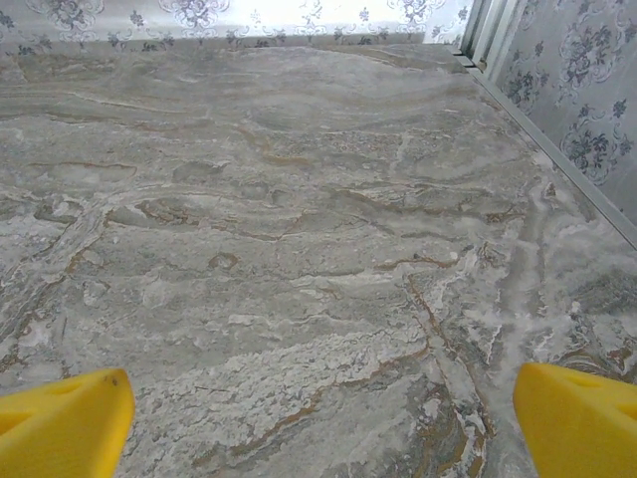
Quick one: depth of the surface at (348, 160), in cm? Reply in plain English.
The picture puts the surface at (348, 160) at a depth of 26.5 cm.

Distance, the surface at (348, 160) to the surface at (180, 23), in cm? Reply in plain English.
A string stretched from the surface at (348, 160) to the surface at (180, 23) would measure 25.8 cm.

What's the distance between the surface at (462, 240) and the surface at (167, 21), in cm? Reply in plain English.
Measured point to point, the surface at (462, 240) and the surface at (167, 21) are 35.8 cm apart.

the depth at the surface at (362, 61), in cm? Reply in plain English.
In camera coordinates, the surface at (362, 61) has a depth of 37.1 cm.

